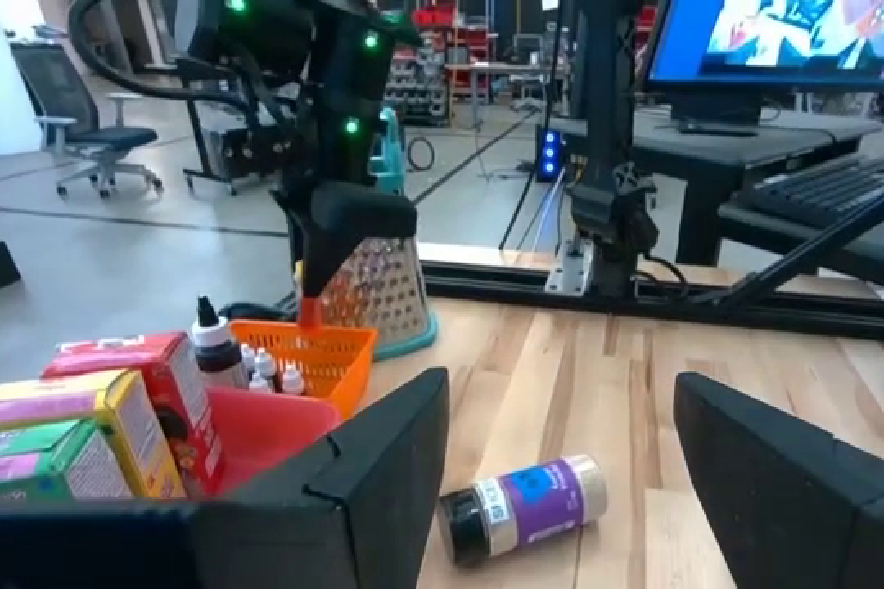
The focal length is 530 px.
Q1. I'm curious how wide the purple-labelled jar is.
1. 17.0 centimeters
2. 2.3 centimeters
3. 8.8 centimeters
4. 4.5 centimeters
A1. 4

Q2. Quick question, how long is the purple-labelled jar?
1. 10.9 centimeters
2. 17.1 centimeters
A2. 1

Q3. Report the depth value at the purple-labelled jar.
1. 63.3 centimeters
2. 117.1 centimeters
3. 34.2 centimeters
4. 216.7 centimeters
A3. 3

